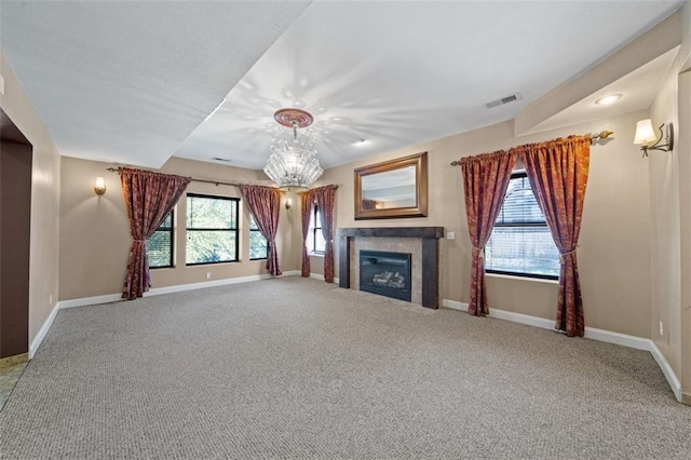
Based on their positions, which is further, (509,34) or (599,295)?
(599,295)

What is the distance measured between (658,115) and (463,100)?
5.68 ft

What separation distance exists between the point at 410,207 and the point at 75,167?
5627 mm

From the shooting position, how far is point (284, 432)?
69.2 inches

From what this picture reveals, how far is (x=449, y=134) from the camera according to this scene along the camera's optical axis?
4.55 metres

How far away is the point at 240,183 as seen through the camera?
6.61 meters

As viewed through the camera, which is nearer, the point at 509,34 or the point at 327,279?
the point at 509,34

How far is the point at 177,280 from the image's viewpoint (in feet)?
18.7

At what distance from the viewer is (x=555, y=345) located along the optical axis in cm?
310

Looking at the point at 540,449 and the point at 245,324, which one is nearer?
the point at 540,449

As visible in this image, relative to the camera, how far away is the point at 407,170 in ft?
16.9

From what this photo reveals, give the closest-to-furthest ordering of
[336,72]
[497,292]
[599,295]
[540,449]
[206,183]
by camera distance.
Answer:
[540,449], [336,72], [599,295], [497,292], [206,183]

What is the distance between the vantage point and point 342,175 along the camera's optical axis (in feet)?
21.2

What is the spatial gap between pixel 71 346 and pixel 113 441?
6.83 feet

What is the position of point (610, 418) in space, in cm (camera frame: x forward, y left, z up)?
(189, -174, -124)

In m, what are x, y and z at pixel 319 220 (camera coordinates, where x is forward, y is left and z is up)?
(7.28, 0.67, 0.23)

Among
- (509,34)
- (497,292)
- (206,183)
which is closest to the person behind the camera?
(509,34)

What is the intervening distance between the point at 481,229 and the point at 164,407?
4.03 m

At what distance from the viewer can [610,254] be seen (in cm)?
321

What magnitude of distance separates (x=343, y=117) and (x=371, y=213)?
91.7 inches

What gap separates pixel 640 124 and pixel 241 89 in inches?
151

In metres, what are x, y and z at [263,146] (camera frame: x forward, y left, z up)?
(4.99, 1.42, 1.45)

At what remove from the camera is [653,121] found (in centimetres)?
280
